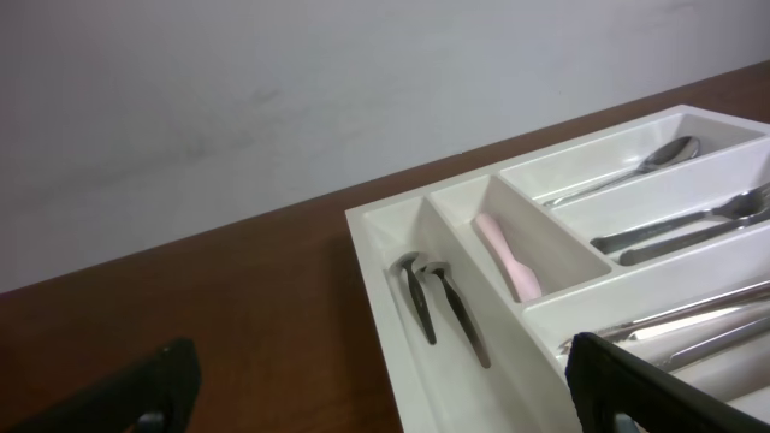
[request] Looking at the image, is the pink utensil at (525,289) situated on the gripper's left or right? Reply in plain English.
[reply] For the pink utensil at (525,289), it's right.
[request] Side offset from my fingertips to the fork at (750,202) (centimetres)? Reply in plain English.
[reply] Maybe 33.4 cm right.
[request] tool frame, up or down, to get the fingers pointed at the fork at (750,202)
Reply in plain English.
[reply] The gripper should go down.
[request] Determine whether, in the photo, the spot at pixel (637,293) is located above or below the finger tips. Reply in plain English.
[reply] In the photo, the spot at pixel (637,293) is above the finger tips.
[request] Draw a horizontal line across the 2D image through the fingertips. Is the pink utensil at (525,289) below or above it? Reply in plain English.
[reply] The pink utensil at (525,289) appears above the fingertips in the 2D image.
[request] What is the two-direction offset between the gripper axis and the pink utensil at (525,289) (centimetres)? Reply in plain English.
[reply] Move 12.1 cm right and 13.3 cm down.
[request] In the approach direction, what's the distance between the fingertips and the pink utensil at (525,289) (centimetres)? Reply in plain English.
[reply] Something like 20.7 cm.
